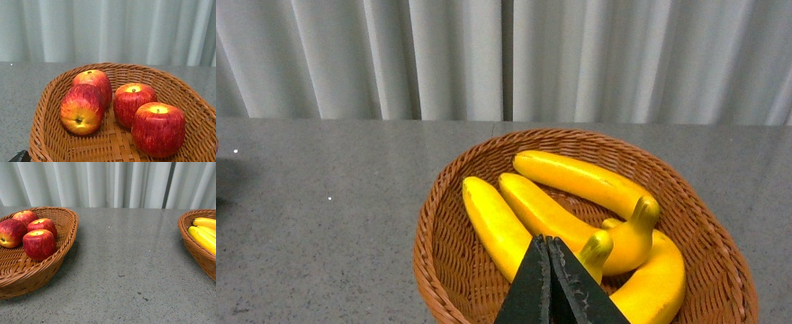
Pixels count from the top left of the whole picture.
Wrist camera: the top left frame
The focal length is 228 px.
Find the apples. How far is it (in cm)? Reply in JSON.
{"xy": [158, 129], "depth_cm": 27.4}
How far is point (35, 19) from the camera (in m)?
0.640
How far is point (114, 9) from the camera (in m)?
0.616
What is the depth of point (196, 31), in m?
0.634
